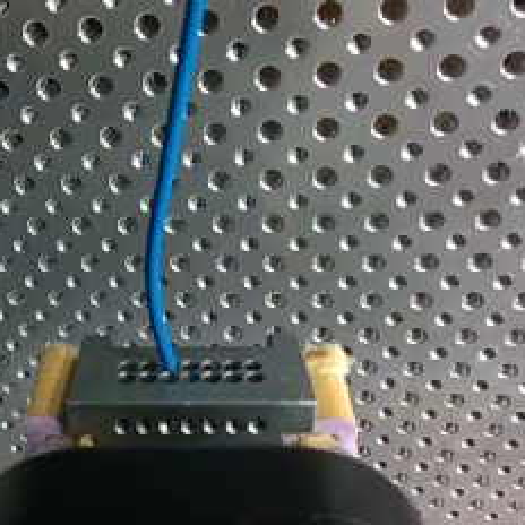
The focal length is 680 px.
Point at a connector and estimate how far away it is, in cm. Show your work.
Position in the image: (188, 408)
Endpoints: (66, 392), (310, 389)
Apparent size = √((310 − 66)² + (392 − 389)²) = 244 px
True size ≈ 4.1 cm
Depth = focal length × true size / apparent size = 680 × 4.1 / 244 = 11.4 cm
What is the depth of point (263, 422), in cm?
11.3
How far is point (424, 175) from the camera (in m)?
0.251
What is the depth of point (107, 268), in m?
0.298
